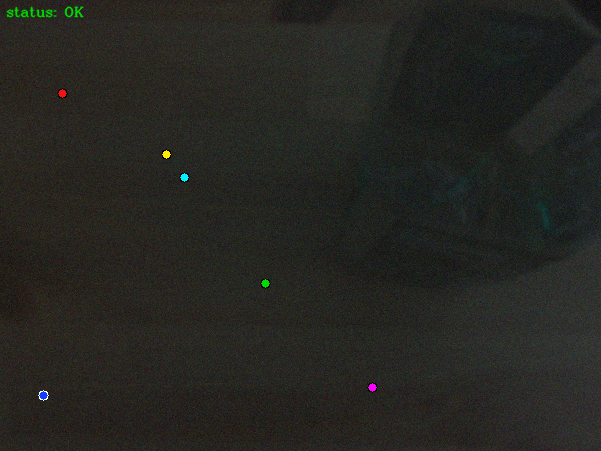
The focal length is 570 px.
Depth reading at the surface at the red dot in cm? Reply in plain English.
The picture puts the surface at the red dot at a depth of 26.2 centimetres.
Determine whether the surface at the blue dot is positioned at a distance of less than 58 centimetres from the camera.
yes
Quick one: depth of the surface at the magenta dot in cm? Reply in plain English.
The surface at the magenta dot has a depth from the camera of 23.8 centimetres.
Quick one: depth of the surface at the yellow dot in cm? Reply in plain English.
The depth of the surface at the yellow dot is 25.7 centimetres.
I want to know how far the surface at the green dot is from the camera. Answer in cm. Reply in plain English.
The estimated depth of the surface at the green dot from the camera is 24.6 centimetres.
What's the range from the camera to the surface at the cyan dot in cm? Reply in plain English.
From the viewpoint of this photo, the surface at the cyan dot is 25.5 centimetres away.
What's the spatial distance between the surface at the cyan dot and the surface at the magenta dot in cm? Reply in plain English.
The straight-line distance between the surface at the cyan dot and the surface at the magenta dot is 12.3 centimetres.
